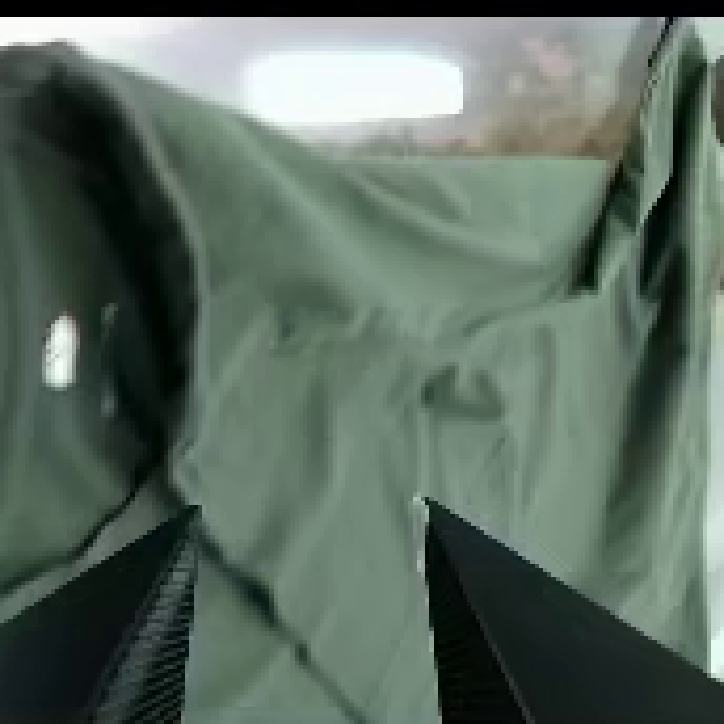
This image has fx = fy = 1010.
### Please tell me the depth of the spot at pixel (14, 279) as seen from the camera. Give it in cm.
About 29.9 centimetres.

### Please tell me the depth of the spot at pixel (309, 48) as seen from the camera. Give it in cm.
About 40.6 centimetres.

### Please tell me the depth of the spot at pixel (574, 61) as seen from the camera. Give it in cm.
About 58.1 centimetres.

